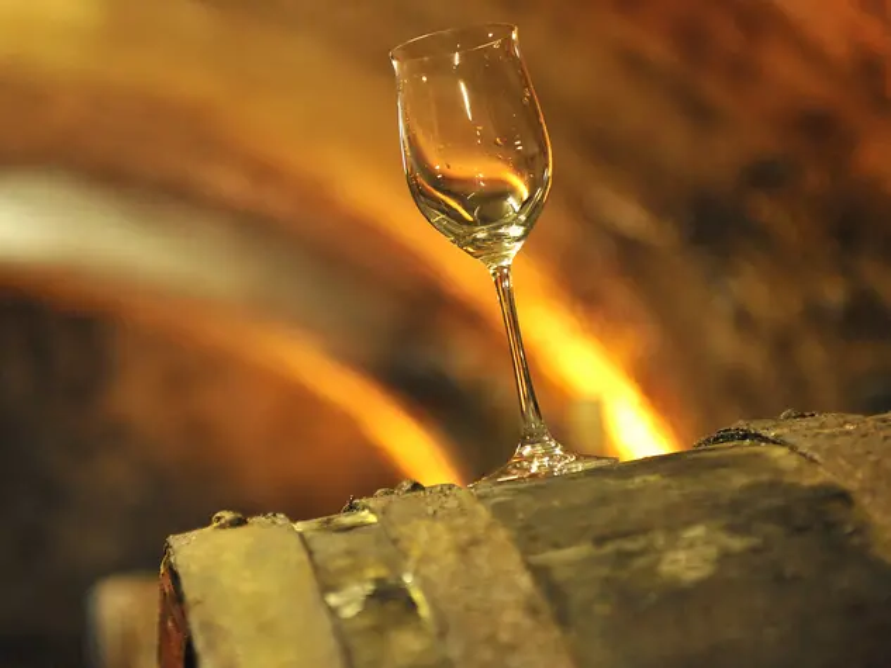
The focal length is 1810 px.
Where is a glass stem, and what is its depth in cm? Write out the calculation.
Pixel: (521, 367)
Edge pixels: (498, 266), (539, 450)
Size in the image = √((539 − 498)² + (450 − 266)²) = 189 px
Physical size ≈ 8.4 cm
Depth = focal length × physical size ÷ size in the image = 1810 × 8.4 ÷ 189 = 80.4 cm
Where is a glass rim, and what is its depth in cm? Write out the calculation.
Pixel: (477, 44)
Edge pixels: (390, 54), (517, 28)
Size in the image = √((517 − 390)² + (54 − 28)²) = 130 px
Physical size ≈ 5.8 cm
Depth = focal length × physical size ÷ size in the image = 1810 × 5.8 ÷ 130 = 80.8 cm
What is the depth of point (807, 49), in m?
1.200
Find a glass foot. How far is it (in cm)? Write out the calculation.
Pixel: (542, 464)
Edge pixels: (469, 485), (615, 457)
Size in the image = √((615 − 469)² + (485 − 457)²) = 149 px
Physical size ≈ 6.3 cm
Depth = focal length × physical size ÷ size in the image = 1810 × 6.3 ÷ 149 = 76.5 cm
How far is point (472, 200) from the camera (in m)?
0.803
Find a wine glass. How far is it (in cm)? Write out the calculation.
Pixel: (483, 184)
Edge pixels: (449, 33), (542, 476)
Size in the image = √((542 − 449)² + (476 − 33)²) = 453 px
Physical size ≈ 20.0 cm
Depth = focal length × physical size ÷ size in the image = 1810 × 20.0 ÷ 453 = 79.9 cm
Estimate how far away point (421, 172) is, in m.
0.804
